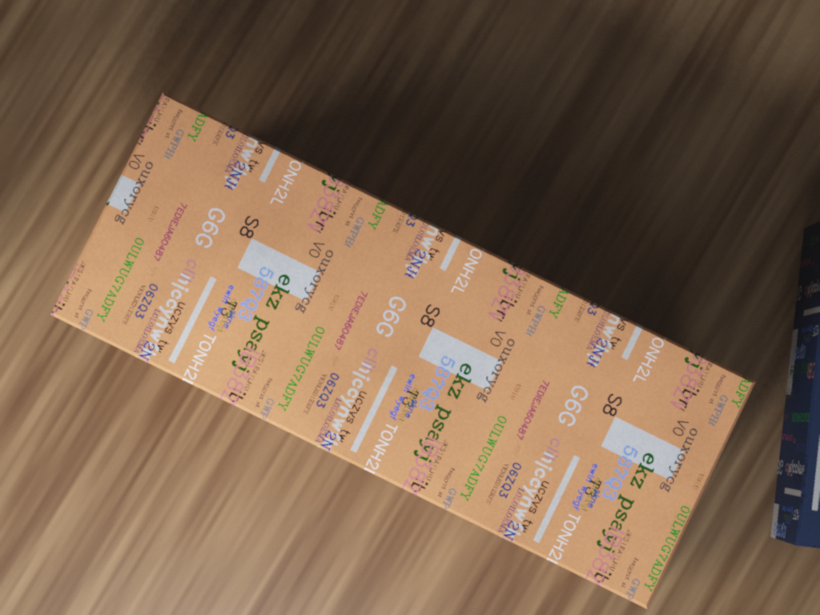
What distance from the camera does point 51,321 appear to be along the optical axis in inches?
20.65

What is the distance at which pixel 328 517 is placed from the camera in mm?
521

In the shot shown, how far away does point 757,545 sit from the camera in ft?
1.707

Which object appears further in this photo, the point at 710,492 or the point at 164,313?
the point at 710,492

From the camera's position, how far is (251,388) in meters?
0.426

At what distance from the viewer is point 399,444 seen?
425 mm

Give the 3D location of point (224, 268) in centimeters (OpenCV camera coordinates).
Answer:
(-4.9, -1.0, 42.8)

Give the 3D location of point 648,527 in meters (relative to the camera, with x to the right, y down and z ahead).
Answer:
(0.062, 0.058, 0.424)

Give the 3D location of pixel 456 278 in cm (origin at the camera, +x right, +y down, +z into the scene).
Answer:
(1.2, -0.8, 42.8)

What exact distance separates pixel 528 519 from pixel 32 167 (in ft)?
0.694

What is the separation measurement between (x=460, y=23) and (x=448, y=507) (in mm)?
181

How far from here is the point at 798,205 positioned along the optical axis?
52.8 cm

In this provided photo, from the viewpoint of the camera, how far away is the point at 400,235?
0.429m

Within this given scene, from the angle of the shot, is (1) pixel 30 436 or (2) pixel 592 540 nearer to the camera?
(2) pixel 592 540

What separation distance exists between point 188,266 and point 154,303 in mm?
13

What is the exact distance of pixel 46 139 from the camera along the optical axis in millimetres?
528

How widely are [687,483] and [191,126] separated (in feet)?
0.530

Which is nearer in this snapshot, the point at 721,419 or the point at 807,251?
the point at 721,419

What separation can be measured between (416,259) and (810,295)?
0.480 ft

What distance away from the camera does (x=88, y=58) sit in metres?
0.530

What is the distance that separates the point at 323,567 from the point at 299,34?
0.173 meters
